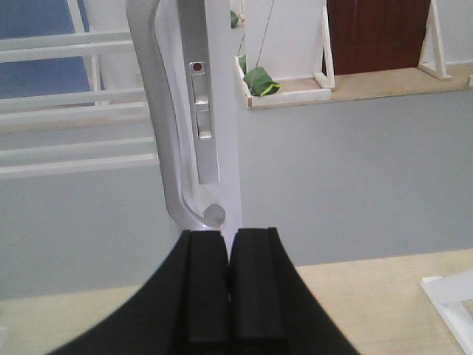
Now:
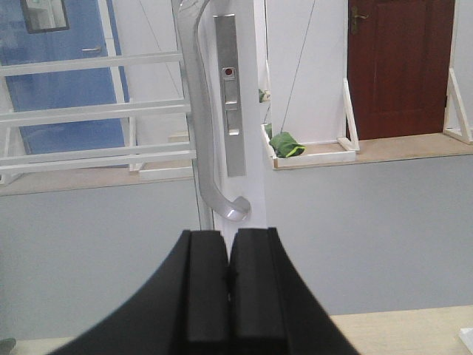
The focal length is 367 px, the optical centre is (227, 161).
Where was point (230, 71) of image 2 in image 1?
[199, 66]
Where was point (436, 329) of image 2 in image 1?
[400, 276]
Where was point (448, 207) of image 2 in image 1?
[418, 149]
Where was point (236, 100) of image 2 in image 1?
[207, 100]
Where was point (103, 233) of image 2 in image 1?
[70, 181]
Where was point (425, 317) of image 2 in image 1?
[390, 264]
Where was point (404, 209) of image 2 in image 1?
[376, 152]
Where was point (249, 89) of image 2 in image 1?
[223, 85]
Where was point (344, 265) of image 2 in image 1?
[315, 211]
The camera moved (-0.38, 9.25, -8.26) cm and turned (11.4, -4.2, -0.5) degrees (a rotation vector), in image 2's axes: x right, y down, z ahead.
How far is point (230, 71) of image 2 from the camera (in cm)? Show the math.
Same point in image 1: (199, 66)
Lens distortion: small
Without the rotation = (199, 66) rotated by (-11.4, 4.2, 0.5) degrees = (227, 141)
Parallax in y = 141 − 71 = 70 px
Pixels from centre = 141 − 161 = -20 px
Depth = (focal length × move down − pixels from centre × move ahead) / parallax = (367 × 9.25 − (-20) × (-8.26)) / 70 = (3394.75 − 165.2) / 70 = 3229.55 / 70 = 46.1 cm
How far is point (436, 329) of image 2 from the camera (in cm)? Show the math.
Same point in image 1: (400, 276)
Lens distortion: small
Without the rotation = (400, 276) rotated by (-11.4, 4.2, 0.5) degrees = (451, 372)
Parallax in y = 372 − 329 = 43 px
Pixels from centre = 372 − 161 = 211 px
Depth = (focal length × move down − pixels from centre × move ahead) / parallax = (367 × 9.25 − 211 × (-8.26)) / 43 = (3394.75 − (-1742.86)) / 43 = 5137.61 / 43 = 119.5 cm
